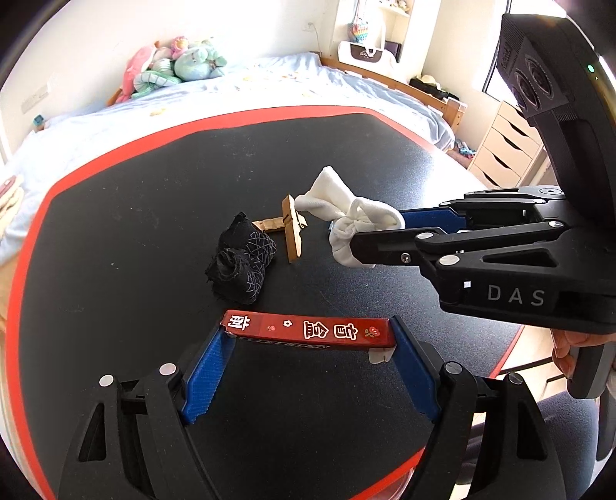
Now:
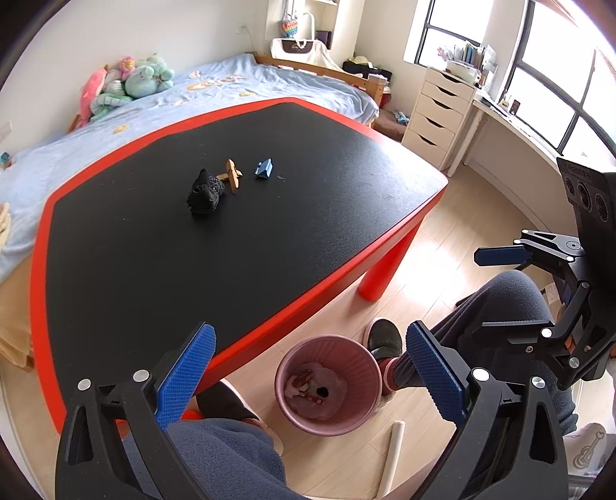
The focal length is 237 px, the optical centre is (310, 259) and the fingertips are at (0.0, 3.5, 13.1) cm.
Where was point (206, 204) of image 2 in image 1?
[240, 294]
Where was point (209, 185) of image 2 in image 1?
[249, 253]
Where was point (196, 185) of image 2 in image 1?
[225, 245]
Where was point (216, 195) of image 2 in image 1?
[260, 273]
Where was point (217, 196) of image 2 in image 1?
[261, 275]
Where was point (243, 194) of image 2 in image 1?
[306, 268]
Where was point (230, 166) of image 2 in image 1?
[289, 208]
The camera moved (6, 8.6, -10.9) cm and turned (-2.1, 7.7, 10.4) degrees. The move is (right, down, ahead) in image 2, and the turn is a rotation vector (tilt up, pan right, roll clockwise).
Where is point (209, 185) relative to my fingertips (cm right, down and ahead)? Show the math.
Same point in image 1: (249, 253)
Lens distortion: too large to triangulate
Depth by eye ≈ 25.2 cm
Right of the camera ≈ -11.9 cm
Down from the camera ≈ -8.7 cm
Offset = (right, down, depth) − fingertips = (-11.9, -8.7, 25.2) − (0.0, 3.5, 13.1) = (-11.9, -12.2, 12.1) cm
Between the fingers? no
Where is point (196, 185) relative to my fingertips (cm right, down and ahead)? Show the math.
Same point in image 1: (225, 245)
Lens distortion: too large to triangulate
Depth by eye ≈ 25.4 cm
Right of the camera ≈ -13.9 cm
Down from the camera ≈ -9.1 cm
Offset = (right, down, depth) − fingertips = (-13.9, -9.1, 25.4) − (0.0, 3.5, 13.1) = (-13.9, -12.6, 12.3) cm
Between the fingers? no
